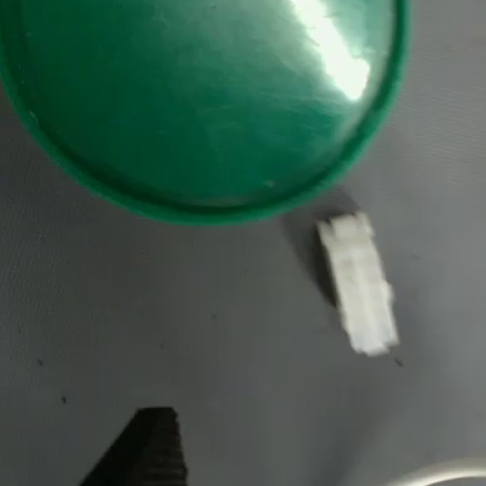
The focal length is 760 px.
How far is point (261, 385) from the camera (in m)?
0.196
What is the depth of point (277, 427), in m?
0.148
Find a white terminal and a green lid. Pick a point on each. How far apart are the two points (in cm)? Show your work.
White terminal: at (356, 282), depth ≈ 17.1 cm
Green lid: at (194, 69), depth ≈ 16.8 cm
Offset across the image ≈ 5.9 cm
Depth offset = 17.1 − 16.8 = 0.3 cm
Straight-line distance = √(offset across the image² + depth offset²) = √(5.9² + 0.3²) = 5.9 cm
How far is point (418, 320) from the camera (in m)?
0.194
